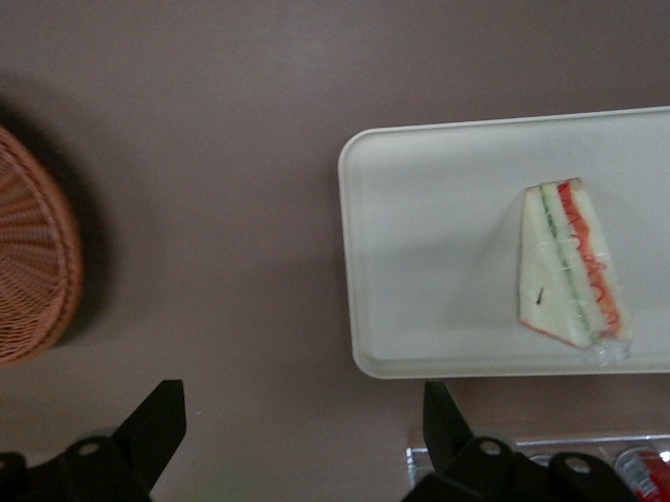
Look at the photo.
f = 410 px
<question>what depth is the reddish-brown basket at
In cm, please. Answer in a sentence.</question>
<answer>The camera is separated from the reddish-brown basket by 43.1 cm.</answer>
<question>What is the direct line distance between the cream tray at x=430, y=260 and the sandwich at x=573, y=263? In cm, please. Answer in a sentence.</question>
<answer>The real-world distance between the cream tray and the sandwich is approximately 12.4 cm.</answer>
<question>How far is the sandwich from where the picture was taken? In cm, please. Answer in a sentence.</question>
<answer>The sandwich has a depth from the camera of 32.9 cm.</answer>
